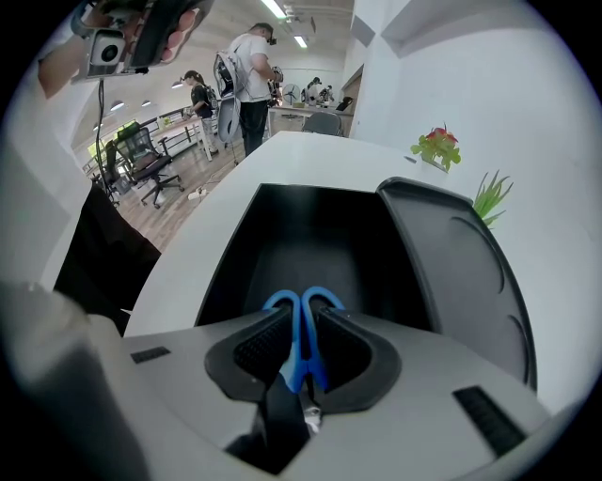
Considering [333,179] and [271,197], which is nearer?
[271,197]

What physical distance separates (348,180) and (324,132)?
98.1 centimetres

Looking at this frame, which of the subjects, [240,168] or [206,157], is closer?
[240,168]

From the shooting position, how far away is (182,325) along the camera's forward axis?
9.3cm

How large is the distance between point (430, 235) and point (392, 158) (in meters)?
0.440

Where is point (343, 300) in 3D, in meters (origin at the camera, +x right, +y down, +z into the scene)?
(0.035, 0.055, 0.119)

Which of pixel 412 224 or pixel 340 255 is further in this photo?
pixel 340 255

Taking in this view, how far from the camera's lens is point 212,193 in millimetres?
207

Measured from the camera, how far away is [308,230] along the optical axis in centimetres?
16.5

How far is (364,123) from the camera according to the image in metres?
0.885

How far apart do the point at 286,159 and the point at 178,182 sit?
7.143 ft

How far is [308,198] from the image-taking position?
141mm

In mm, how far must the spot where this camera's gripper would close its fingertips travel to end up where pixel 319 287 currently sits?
32

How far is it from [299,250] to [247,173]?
0.656ft

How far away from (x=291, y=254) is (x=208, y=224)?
0.120 meters

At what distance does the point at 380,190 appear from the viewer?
11.5 cm

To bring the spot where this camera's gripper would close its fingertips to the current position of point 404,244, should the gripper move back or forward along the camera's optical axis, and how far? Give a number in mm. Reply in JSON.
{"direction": "back", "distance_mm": 24}

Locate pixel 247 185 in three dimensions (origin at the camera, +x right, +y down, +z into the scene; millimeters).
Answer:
(-95, -91, 223)

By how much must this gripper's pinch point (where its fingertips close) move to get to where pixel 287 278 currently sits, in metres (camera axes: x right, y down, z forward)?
(-0.009, -0.016, 0.024)

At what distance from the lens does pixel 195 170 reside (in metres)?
1.785

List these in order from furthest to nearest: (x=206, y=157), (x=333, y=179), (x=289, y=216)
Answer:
(x=206, y=157)
(x=333, y=179)
(x=289, y=216)

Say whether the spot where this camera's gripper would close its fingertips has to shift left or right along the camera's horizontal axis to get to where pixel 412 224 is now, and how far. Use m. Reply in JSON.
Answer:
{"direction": "right", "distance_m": 0.089}

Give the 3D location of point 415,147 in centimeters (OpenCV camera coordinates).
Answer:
(27.0, -22.2, 25.8)

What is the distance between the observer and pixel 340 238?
0.159 metres

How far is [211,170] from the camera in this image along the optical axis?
1783 millimetres

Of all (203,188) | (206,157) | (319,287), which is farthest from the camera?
(206,157)

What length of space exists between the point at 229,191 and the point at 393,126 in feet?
3.482
